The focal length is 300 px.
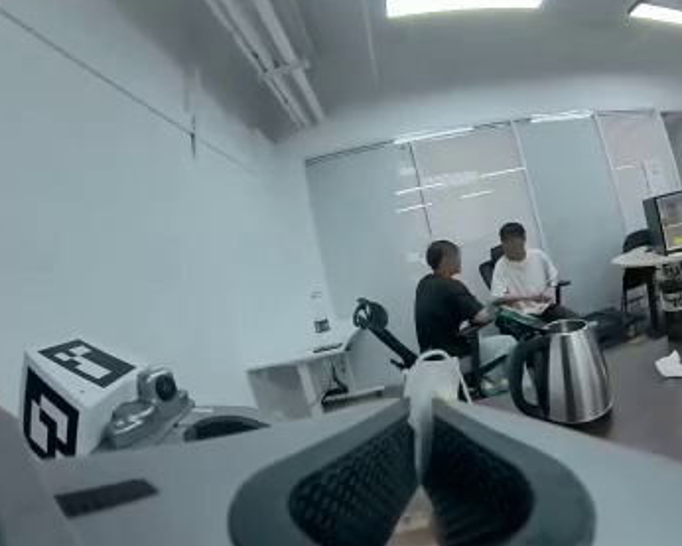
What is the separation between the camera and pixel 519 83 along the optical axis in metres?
2.48

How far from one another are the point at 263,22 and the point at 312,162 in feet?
4.70

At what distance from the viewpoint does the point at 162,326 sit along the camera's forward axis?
1279 mm

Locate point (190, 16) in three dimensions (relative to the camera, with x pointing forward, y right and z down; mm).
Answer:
(1649, -1154, -1689)

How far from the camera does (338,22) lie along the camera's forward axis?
2.43 meters

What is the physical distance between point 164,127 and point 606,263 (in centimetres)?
386.5

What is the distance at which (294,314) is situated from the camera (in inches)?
105.44

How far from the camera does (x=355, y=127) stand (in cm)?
287.3

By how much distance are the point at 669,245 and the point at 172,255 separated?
10.588ft

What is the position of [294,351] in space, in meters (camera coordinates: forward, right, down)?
(1.924, -0.302, 0.496)

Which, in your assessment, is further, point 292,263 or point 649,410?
point 292,263

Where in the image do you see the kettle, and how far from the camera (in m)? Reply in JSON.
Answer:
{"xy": [568, 375], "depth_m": 0.453}

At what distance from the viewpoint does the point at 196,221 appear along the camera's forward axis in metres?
1.66

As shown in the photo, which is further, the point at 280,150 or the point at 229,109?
the point at 280,150

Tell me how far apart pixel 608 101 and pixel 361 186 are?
121.96 inches

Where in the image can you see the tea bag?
[434, 375]

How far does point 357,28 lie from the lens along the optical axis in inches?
98.91

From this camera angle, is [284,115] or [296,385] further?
[284,115]

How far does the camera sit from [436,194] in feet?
8.98
